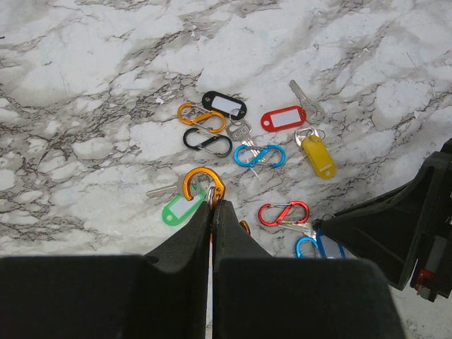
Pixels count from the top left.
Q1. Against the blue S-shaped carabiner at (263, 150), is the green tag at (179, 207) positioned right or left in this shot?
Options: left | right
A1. left

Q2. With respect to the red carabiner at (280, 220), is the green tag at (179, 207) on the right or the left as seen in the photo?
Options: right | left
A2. left

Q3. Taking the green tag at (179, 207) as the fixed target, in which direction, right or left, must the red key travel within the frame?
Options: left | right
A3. left

